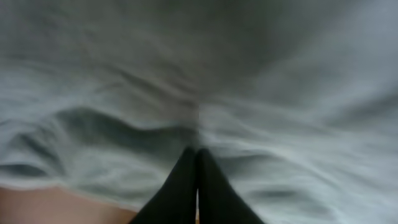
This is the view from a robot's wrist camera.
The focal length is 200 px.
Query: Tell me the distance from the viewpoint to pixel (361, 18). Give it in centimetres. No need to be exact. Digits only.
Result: 8
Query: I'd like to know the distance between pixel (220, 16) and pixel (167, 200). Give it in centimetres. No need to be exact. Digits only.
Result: 8
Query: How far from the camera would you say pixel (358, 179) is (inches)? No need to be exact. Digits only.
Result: 4
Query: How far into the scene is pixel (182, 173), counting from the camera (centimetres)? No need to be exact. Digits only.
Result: 7
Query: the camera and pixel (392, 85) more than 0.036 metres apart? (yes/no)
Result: Yes.
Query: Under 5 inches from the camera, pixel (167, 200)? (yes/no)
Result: Yes.
